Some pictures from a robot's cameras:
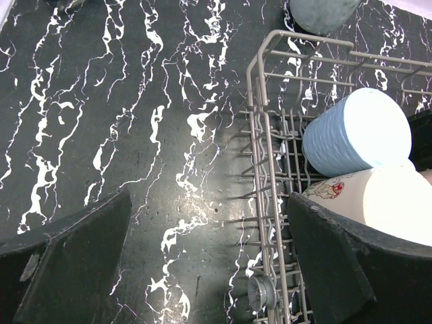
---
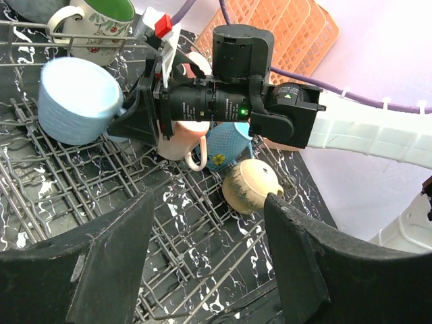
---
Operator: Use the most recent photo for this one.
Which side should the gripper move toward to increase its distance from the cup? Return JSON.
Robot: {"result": "right"}
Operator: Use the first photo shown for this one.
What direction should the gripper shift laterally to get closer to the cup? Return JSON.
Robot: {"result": "right"}
